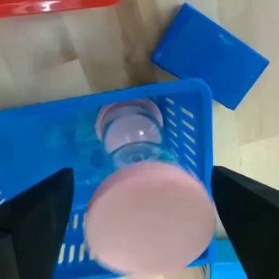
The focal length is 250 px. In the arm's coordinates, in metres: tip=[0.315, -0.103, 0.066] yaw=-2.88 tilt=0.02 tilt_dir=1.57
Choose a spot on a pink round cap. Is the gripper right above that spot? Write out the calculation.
Pink round cap: pixel (149, 221)
Where the gripper would land: (148, 180)
Gap right in the image ≈ -0.002 m
Gap up in the image ≈ 0.001 m
Image right, in the arm's axes = (cos(yaw), sin(yaw)) = (cos(-2.88), sin(-2.88)) = (-0.966, -0.259)
Image up, in the arm's axes = (-sin(yaw), cos(yaw)) = (0.259, -0.966)
Move = gap right * image right + gap up * image up = -0.002 * (-0.966, -0.259) + 0.001 * (0.259, -0.966) = (0.002, 0.000) m
Goal = tip + move = (0.315, -0.103) + (0.002, 0.000) = (0.317, -0.103) m
Length of the move = sqrt(0.002^2 + 0.000^2) = 0.002 m
Lined up (within 0.02 m)? 0.002 < 0.02, so yes
